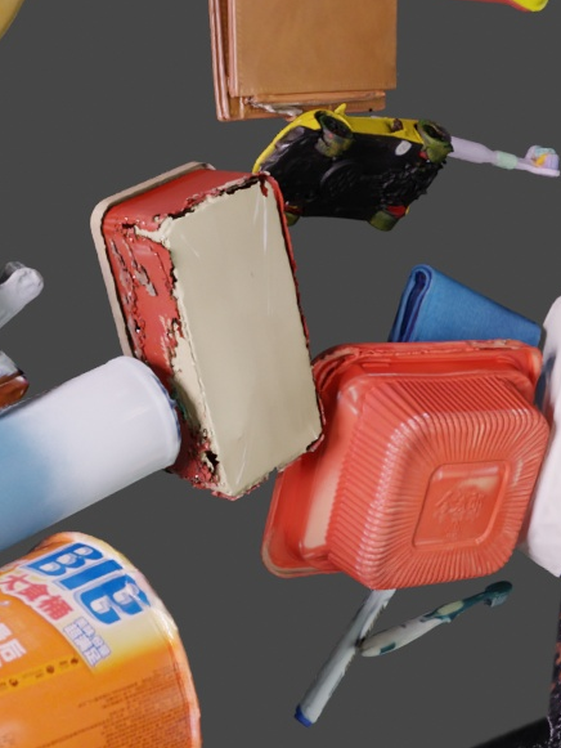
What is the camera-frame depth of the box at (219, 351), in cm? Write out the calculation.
Edges: (172, 169), (255, 488)
True span across the line of sight ≈ 17.9 cm
Span in pixels = √((255 − 172)² + (488 − 169)²) = 330 px
Focal length ≈ 1180 px
Depth = focal length × true span ÷ span in pixels = 1180 × 17.9 ÷ 330 = 64.0 cm
